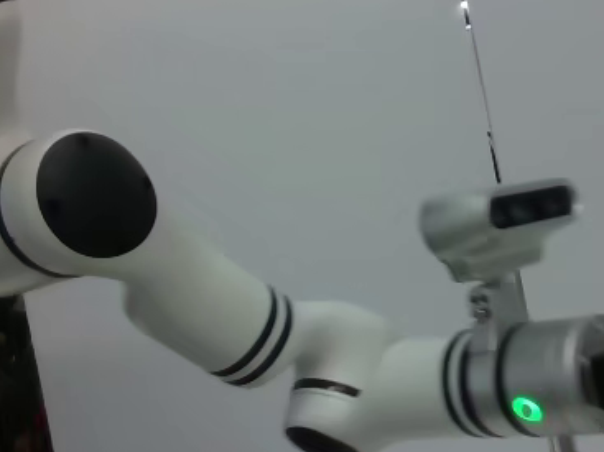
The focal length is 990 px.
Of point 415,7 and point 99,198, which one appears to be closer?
point 99,198

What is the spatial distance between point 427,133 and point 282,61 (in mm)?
137

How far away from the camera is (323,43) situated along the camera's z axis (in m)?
0.845

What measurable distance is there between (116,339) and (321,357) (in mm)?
324

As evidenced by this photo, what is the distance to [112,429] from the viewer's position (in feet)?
2.846

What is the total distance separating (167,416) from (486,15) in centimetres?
43.6

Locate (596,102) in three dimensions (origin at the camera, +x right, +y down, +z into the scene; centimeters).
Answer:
(25.2, -10.6, 83.4)

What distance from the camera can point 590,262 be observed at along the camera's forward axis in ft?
2.761

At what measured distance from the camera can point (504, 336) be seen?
537mm

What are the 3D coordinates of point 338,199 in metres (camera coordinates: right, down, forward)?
(0.031, -0.023, 0.851)

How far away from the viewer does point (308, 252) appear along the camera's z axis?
85.5cm

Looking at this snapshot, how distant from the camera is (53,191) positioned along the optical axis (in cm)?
47.8

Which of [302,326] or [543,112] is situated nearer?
[302,326]

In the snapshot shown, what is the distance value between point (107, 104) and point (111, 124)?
17 millimetres

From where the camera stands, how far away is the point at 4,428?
160.6 centimetres

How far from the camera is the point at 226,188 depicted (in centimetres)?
85.6

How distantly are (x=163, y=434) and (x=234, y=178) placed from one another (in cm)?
22.5

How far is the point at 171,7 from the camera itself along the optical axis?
85.0 cm

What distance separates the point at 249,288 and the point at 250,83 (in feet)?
1.072

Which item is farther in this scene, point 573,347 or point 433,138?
point 433,138

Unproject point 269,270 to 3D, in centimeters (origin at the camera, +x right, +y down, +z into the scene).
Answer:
(-2.8, 3.8, 85.7)
